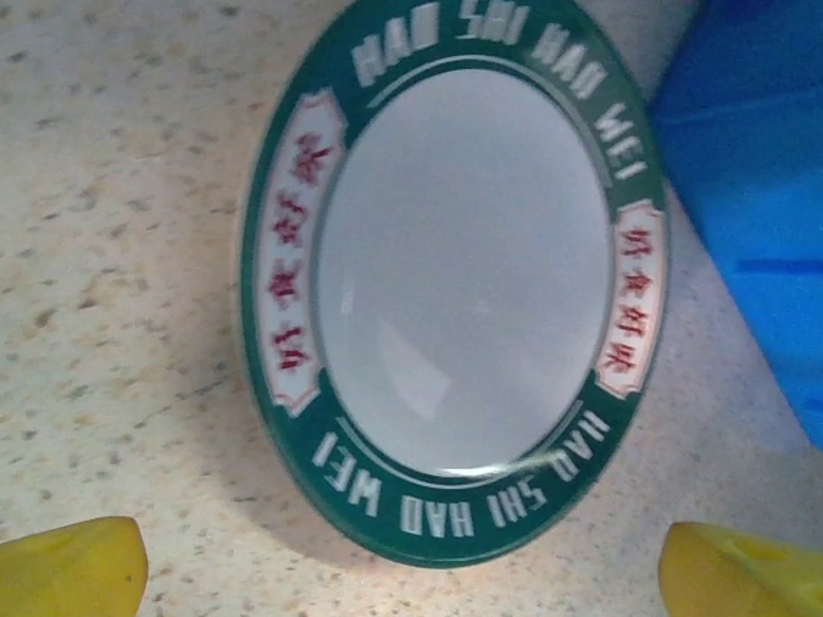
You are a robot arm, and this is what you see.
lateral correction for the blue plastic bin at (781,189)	right
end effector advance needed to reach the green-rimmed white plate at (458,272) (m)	0.102
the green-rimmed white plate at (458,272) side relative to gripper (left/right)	right
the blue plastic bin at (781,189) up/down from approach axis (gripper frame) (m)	0.028 up
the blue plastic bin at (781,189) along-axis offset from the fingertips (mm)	157
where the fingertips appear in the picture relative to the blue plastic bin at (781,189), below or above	below
